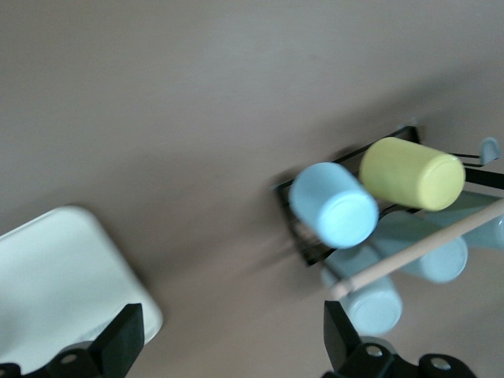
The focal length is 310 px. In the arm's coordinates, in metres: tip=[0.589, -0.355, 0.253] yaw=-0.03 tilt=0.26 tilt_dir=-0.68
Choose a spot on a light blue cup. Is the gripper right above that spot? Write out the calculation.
Light blue cup: pixel (327, 198)
Where the gripper would land: (206, 193)
Error right in the image: about 0.109 m
Error up in the image: about 0.022 m
Image right, in the arm's axes = (cos(yaw), sin(yaw)) = (cos(-0.03), sin(-0.03)) = (1.000, -0.030)
Image up, in the arm's axes = (-sin(yaw), cos(yaw)) = (0.030, 1.000)
Move = error right * image right + error up * image up = 0.109 * (1.000, -0.030) + 0.022 * (0.030, 1.000) = (0.110, 0.019) m
Target = tip + move = (0.589, -0.355) + (0.110, 0.019) = (0.699, -0.336) m
Distance to move = sqrt(0.110^2 + 0.019^2) = 0.112 m
Lined up (within 0.02 m)? 0.112 >= 0.02, so no
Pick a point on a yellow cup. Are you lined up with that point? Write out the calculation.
Yellow cup: pixel (403, 172)
Where the gripper would land: (206, 193)
Error right in the image: about 0.190 m
Error up in the image: about 0.043 m
Image right, in the arm's axes = (cos(yaw), sin(yaw)) = (cos(-0.03), sin(-0.03)) = (1.000, -0.030)
Image up, in the arm's axes = (-sin(yaw), cos(yaw)) = (0.030, 1.000)
Move = error right * image right + error up * image up = 0.190 * (1.000, -0.030) + 0.043 * (0.030, 1.000) = (0.191, 0.037) m
Target = tip + move = (0.589, -0.355) + (0.191, 0.037) = (0.780, -0.318) m
Distance to move = sqrt(0.191^2 + 0.037^2) = 0.195 m
Lined up (within 0.02 m)? 0.195 >= 0.02, so no
